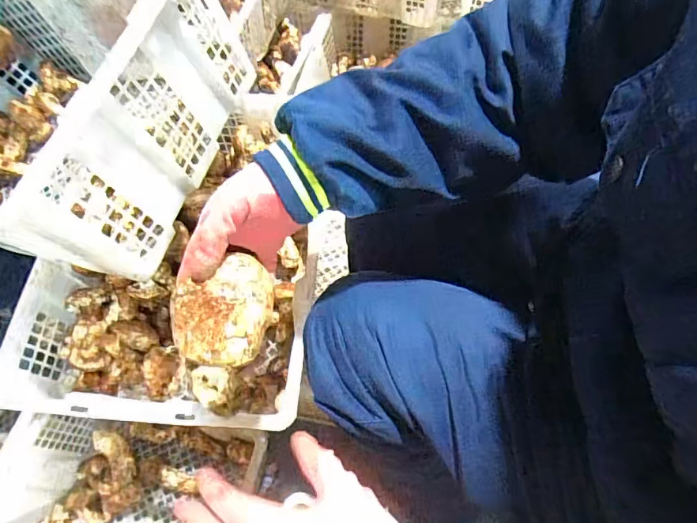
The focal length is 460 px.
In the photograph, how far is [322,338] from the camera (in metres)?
0.444

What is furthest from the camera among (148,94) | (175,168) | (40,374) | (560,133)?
(40,374)

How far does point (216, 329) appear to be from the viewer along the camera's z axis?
34.9 centimetres

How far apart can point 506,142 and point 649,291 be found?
0.573 feet

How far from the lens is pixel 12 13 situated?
66.3 centimetres

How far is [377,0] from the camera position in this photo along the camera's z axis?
39.49 inches

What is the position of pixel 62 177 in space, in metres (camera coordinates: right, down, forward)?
(-0.239, -0.070, 0.385)

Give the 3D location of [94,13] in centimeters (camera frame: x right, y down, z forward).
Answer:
(-33.5, -32.8, 60.9)

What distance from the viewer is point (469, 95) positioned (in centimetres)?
34.7

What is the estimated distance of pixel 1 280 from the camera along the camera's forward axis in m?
0.933

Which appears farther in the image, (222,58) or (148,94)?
(222,58)

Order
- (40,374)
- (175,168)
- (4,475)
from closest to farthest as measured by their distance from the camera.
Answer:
(175,168)
(40,374)
(4,475)

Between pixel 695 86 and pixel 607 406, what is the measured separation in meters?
0.220

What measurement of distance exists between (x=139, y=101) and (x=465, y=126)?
305 millimetres

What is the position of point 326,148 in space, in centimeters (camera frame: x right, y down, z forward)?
(-1.6, -8.6, 34.8)

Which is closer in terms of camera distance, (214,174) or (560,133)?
(560,133)

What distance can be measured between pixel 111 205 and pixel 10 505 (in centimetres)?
55.8

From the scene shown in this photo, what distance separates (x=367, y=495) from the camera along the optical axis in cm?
32.2

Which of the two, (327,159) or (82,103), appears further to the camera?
(82,103)

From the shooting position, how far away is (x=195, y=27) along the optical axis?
480 mm

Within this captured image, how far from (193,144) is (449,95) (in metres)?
0.298

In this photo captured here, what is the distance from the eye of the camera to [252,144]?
0.705 meters

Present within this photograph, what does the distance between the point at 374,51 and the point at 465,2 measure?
0.757 ft
